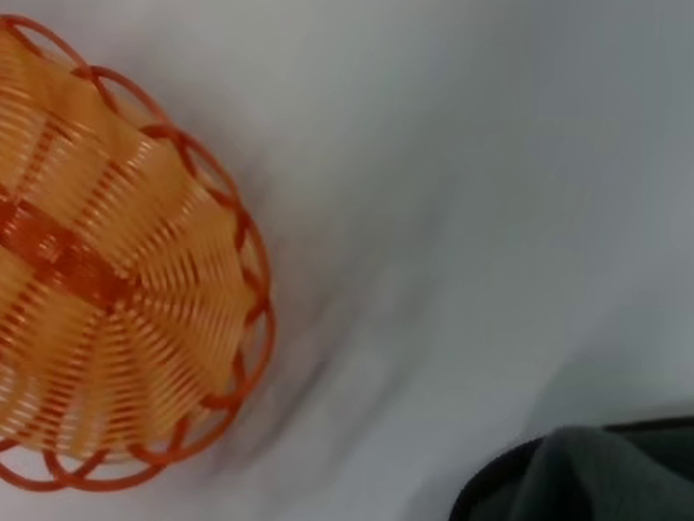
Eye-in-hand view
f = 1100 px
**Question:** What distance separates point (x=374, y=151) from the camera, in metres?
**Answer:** 0.358 metres.

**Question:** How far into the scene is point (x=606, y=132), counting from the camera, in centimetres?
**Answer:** 35.4 centimetres.

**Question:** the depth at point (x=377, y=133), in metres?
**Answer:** 0.358 metres.

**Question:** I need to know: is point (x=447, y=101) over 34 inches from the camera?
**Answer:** No.

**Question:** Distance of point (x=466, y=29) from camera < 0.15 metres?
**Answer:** No.

